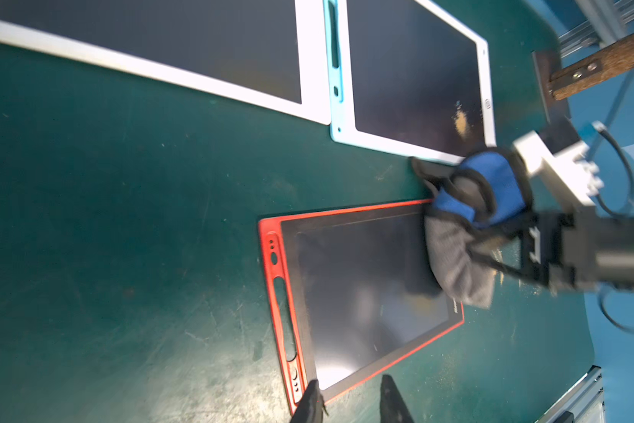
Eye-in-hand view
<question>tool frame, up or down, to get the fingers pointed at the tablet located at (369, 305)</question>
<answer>down</answer>
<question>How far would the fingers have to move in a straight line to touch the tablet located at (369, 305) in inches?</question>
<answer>5</answer>
